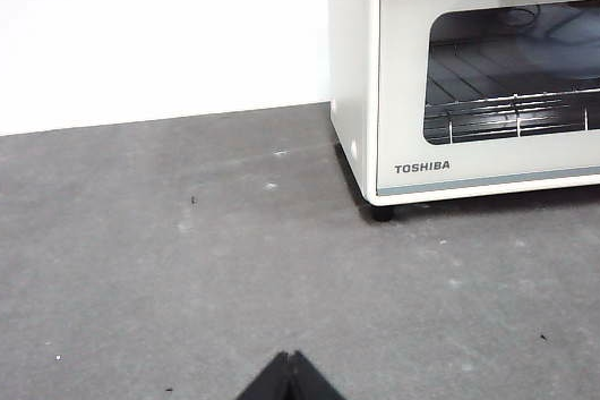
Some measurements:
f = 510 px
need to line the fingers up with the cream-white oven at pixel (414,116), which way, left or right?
Right.
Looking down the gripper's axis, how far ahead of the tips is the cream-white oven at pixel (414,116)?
Approx. 260 millimetres.
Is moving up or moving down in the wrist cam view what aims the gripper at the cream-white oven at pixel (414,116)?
Up.
